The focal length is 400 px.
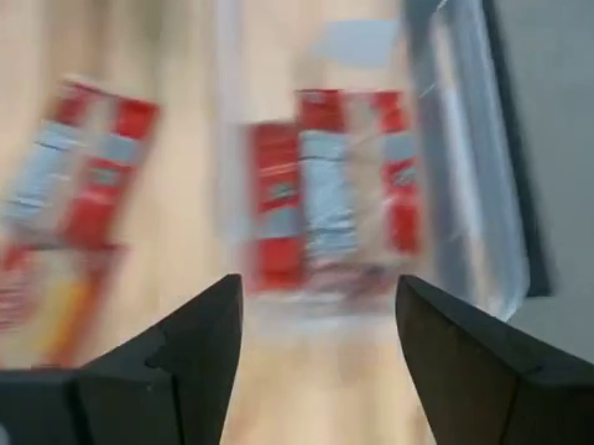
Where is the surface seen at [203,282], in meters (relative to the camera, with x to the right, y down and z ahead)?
(-0.090, 0.057, 0.379)

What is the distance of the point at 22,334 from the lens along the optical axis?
0.35m

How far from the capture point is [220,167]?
40.6cm

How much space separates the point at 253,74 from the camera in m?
0.43

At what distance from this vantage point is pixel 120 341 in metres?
0.36

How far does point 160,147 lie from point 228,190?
0.277ft

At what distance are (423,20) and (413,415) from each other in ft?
1.39

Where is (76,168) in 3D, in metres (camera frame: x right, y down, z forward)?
(-0.222, -0.054, 0.390)

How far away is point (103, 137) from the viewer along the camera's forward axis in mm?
400

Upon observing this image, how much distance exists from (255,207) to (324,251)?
0.08 m

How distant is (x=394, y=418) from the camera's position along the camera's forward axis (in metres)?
0.37

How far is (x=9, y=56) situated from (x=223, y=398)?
497 millimetres

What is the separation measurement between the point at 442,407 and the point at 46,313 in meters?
0.38

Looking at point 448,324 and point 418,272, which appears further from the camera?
point 418,272

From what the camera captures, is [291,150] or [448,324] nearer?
[448,324]

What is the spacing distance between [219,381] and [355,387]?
1.045 feet

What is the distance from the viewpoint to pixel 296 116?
42.6cm

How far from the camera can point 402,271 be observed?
0.40 metres

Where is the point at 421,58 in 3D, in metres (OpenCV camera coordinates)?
(0.140, -0.185, 0.456)

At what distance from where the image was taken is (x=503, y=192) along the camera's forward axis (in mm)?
428

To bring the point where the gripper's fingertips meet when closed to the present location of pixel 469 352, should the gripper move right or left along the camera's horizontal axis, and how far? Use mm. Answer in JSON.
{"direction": "right", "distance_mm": 25}

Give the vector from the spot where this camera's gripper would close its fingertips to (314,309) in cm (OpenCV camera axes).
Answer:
(1.1, 6.4, 27.3)

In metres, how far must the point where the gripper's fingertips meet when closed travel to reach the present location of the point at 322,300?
0.28

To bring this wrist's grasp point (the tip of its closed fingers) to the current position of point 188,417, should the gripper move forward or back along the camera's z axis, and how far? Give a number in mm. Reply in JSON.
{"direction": "back", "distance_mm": 46}
